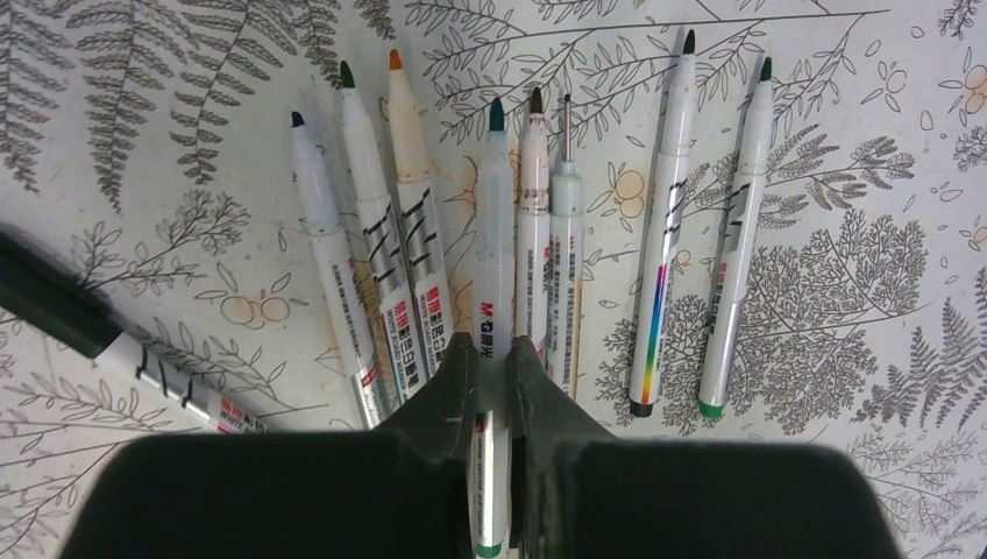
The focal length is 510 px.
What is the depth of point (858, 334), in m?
0.222
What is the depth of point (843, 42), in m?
0.166
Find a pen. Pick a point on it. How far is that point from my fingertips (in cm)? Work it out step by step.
Where the fingertips would meet: at (495, 347), depth ≈ 14.9 cm
Pen: at (755, 140), depth ≈ 16.5 cm
Forward = object depth - fingertip depth = 16.5 - 14.9 = 1.6 cm
Right of the fingertips ≈ 8.6 cm
Down from the fingertips ≈ -6.6 cm
Total distance = sqrt(forward^2 + right^2 + down^2) = sqrt(1.6^2 + 8.6^2 + (-6.6)^2) = 11.0 cm
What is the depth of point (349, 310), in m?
0.149
